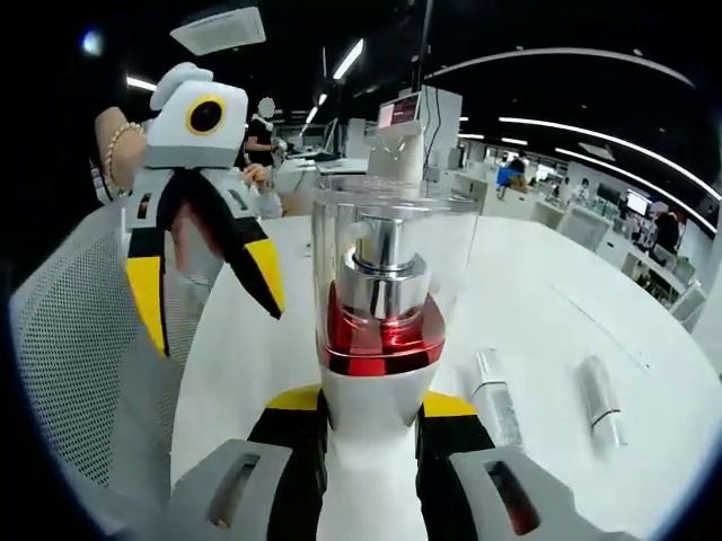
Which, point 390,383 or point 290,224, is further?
point 290,224

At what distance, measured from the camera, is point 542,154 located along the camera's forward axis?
3.925 meters

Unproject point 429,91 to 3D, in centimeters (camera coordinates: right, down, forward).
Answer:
(106.5, -374.2, 350.3)

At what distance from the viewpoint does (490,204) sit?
2.739m

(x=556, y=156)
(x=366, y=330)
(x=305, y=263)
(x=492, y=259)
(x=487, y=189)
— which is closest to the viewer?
(x=366, y=330)

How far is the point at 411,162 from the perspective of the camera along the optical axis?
0.075 meters

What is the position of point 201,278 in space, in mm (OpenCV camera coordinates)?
(-280, -4, 309)

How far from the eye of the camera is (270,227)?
20.45 inches

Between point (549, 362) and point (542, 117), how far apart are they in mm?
5750

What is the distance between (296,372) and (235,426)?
7.7 centimetres

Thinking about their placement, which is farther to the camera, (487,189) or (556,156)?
(556,156)

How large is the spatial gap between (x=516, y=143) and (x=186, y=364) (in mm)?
6201

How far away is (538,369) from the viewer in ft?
0.677

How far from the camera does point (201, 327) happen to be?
0.221 m

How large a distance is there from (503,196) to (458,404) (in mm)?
3030

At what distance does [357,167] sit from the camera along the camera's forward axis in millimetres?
647

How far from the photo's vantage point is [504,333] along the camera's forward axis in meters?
0.258

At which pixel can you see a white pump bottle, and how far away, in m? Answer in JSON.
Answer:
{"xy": [377, 338], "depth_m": 0.062}
